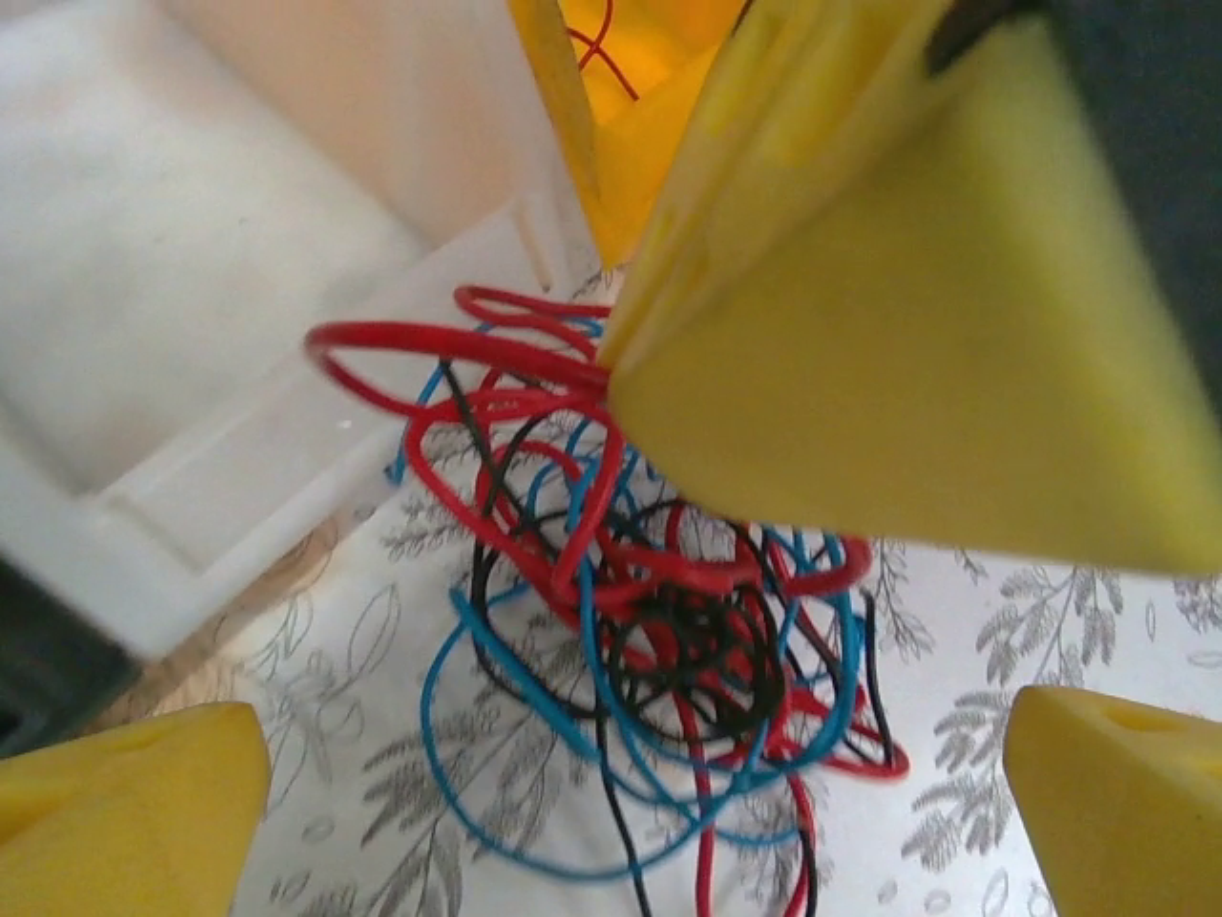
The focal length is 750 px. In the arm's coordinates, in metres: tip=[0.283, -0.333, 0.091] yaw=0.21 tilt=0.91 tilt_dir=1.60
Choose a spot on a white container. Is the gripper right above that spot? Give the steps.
White container: at (180, 234)
Where the gripper would land: (557, 764)
Offset right in the picture ≈ -0.099 m
Offset up in the picture ≈ 0.122 m
Picture right, in the arm's axes = (cos(yaw), sin(yaw)) = (cos(0.21), sin(0.21)) = (0.978, 0.208)
Picture up, in the arm's axes = (-sin(yaw), cos(yaw)) = (-0.208, 0.978)
Move = offset right * picture right + offset up * picture up = -0.099 * (0.978, 0.208) + 0.122 * (-0.208, 0.978) = (-0.122, 0.099) m
Goal = tip + move = (0.283, -0.333) + (-0.122, 0.099) = (0.161, -0.234) m
Distance to move = sqrt((-0.122)^2 + 0.099^2) = 0.157 m
Lined up (within 0.02 m)? 0.157 >= 0.02, so no
